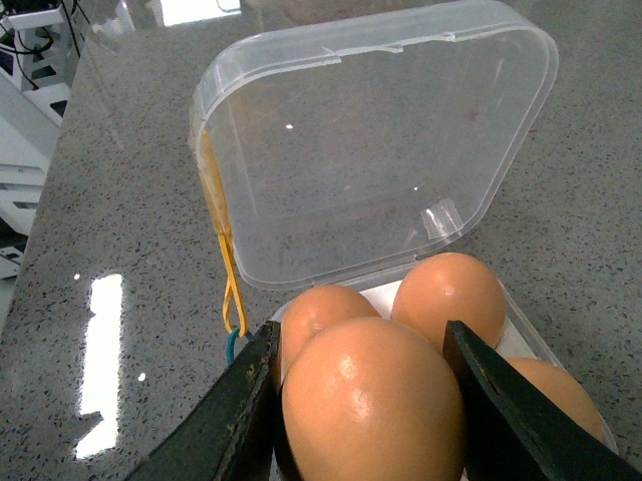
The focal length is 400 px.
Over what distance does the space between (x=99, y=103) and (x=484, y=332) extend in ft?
1.280

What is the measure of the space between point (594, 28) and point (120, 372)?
569mm

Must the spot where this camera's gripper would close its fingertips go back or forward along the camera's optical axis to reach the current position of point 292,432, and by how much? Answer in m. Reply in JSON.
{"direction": "back", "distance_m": 0.026}

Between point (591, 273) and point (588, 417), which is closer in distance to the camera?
point (588, 417)

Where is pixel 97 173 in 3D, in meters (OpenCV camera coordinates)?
(-0.168, -0.054, 0.297)

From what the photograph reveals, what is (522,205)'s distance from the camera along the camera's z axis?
10.02 inches

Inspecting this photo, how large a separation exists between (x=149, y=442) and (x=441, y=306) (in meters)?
0.134

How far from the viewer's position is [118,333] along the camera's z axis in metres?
0.204

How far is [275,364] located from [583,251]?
0.213m

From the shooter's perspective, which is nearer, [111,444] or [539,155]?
[111,444]

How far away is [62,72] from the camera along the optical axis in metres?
0.949

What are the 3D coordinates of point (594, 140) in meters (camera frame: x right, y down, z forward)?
(0.206, -0.079, 0.298)

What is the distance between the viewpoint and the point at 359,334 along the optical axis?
79mm

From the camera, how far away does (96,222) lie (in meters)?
0.260

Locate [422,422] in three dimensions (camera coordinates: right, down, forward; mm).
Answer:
(17, 31, 69)

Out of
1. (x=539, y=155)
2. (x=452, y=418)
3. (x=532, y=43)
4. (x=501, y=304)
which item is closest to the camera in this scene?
(x=452, y=418)

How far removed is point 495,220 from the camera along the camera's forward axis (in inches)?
9.72

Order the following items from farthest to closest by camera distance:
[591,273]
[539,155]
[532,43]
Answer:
[539,155]
[591,273]
[532,43]

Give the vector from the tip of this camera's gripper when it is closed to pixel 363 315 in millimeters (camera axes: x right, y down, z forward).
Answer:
(7, 2, 38)

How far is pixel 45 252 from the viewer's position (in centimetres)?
24.5

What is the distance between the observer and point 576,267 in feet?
0.715

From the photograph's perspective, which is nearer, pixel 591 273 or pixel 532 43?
pixel 532 43

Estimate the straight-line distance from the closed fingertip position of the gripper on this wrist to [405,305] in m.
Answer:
0.055

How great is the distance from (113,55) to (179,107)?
0.171m

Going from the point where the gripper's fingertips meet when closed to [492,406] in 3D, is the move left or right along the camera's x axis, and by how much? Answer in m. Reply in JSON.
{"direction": "right", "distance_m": 0.023}

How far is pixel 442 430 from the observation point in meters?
0.071
